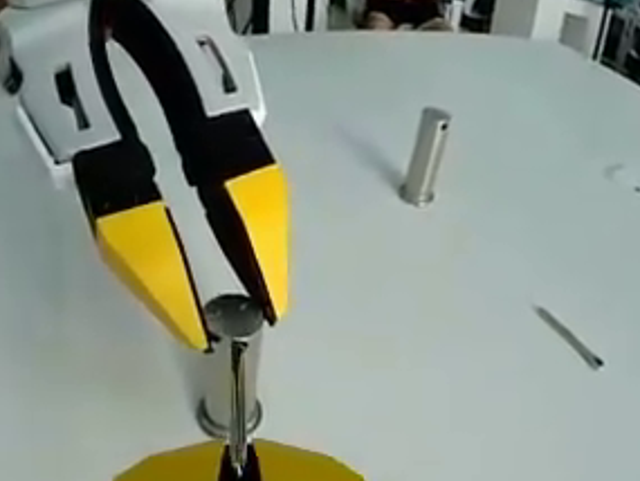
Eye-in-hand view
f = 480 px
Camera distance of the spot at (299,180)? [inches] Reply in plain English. Judging by eye, the spot at (299,180) is 13.0 inches from the camera.
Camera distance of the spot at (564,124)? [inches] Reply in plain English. Judging by eye, the spot at (564,124) is 20.3 inches from the camera.
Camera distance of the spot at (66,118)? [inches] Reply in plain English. Judging by eye, the spot at (66,118) is 4.9 inches from the camera.
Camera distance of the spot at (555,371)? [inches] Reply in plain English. Judging by eye, the spot at (555,371) is 8.9 inches from the camera.
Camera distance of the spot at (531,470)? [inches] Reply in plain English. Judging by eye, the spot at (531,470) is 7.1 inches from the camera.
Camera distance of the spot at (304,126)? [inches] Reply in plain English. Judging by eye, the spot at (304,126) is 15.8 inches from the camera.
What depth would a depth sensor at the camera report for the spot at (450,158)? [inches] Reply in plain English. Looking through the camera, the spot at (450,158) is about 15.4 inches away.
